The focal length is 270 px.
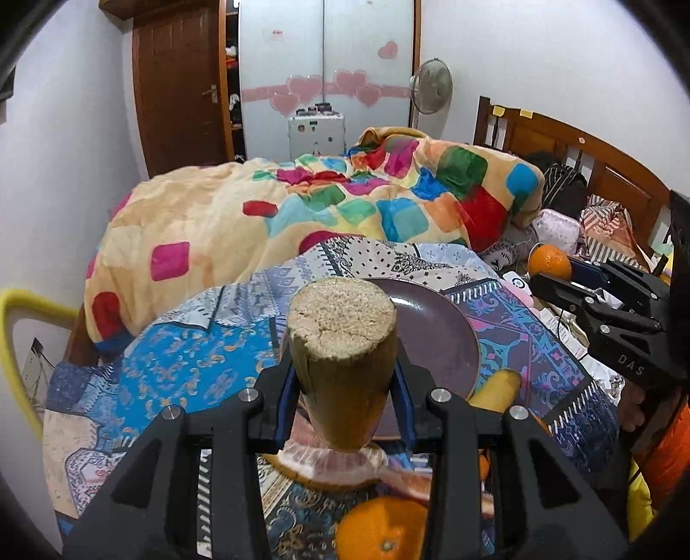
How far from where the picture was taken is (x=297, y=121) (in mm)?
1430

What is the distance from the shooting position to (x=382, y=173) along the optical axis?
90.8 centimetres

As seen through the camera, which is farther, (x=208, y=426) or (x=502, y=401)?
(x=502, y=401)

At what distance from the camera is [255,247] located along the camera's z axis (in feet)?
1.584

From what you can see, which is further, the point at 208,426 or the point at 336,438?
the point at 336,438

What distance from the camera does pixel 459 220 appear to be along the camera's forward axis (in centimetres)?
58.6

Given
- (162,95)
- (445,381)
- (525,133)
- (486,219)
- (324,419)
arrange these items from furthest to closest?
(162,95)
(525,133)
(486,219)
(445,381)
(324,419)

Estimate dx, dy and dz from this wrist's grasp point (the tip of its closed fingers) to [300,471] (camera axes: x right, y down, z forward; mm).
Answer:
(-33, 106, 22)

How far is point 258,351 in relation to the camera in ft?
0.854

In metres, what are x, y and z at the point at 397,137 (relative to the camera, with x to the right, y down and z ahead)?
(0.193, -0.530, 0.888)

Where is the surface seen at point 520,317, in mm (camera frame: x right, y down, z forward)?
(226, 52, 287)

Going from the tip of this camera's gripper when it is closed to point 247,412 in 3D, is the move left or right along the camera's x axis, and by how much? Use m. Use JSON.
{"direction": "left", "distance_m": 0.028}

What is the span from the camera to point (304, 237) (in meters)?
0.452

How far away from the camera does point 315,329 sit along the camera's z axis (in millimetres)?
80

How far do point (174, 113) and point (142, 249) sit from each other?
2174 millimetres

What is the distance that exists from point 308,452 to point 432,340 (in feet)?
0.551

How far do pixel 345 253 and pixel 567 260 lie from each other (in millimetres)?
337

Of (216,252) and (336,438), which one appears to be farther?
(216,252)

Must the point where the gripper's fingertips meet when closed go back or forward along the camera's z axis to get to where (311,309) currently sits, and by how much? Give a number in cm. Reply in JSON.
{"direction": "back", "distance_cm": 4.5}

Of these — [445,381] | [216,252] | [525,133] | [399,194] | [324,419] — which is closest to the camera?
[324,419]

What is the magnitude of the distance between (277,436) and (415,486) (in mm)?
126

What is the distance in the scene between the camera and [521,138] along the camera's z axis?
1.089m

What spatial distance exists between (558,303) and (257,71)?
6.783ft

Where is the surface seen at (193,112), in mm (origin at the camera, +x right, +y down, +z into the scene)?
(-1365, -1481, 1742)

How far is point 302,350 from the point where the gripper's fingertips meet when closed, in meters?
0.056

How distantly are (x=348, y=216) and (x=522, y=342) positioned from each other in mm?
429

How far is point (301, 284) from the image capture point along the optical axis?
0.427m
